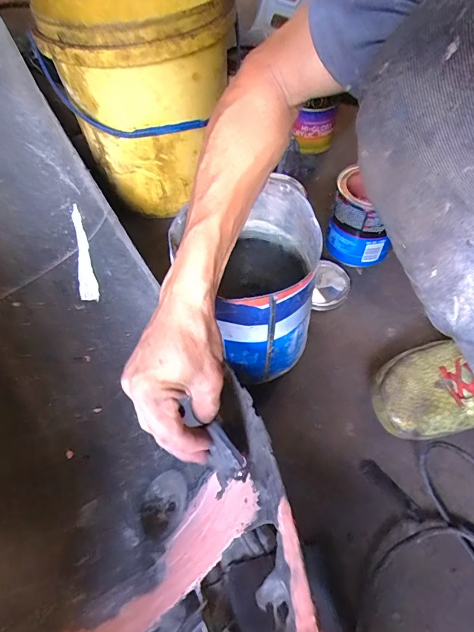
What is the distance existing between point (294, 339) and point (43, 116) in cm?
48.6

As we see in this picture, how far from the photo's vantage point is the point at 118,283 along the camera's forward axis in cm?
54.9

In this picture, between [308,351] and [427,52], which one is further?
[308,351]

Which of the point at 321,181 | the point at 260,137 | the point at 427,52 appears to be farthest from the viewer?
the point at 321,181

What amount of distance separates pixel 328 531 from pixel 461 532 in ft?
0.425

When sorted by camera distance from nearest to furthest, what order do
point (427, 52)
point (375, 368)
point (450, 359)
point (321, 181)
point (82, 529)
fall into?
point (427, 52), point (82, 529), point (450, 359), point (375, 368), point (321, 181)

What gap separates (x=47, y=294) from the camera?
1.867 feet

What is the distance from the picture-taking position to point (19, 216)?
0.579 m

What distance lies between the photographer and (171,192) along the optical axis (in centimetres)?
64.3

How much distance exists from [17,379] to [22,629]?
0.273 metres

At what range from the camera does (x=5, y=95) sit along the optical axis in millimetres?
536

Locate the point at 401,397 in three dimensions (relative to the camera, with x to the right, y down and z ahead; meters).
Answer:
(0.186, 0.092, 0.456)

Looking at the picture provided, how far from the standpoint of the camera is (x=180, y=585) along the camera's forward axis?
11.72 inches

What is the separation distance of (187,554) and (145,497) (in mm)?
96

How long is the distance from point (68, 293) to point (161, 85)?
318 millimetres

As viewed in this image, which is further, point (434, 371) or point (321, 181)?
point (321, 181)

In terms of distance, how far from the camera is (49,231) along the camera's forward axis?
58.4 cm

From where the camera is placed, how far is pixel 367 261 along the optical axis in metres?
0.604

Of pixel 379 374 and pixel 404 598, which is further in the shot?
pixel 379 374

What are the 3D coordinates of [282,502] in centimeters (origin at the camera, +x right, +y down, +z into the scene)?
(2.9, 11.8, 25.6)

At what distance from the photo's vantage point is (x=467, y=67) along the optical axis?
16.3 cm

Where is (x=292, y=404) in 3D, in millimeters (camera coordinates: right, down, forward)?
(69, 110, 499)

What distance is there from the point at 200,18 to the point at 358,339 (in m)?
0.461
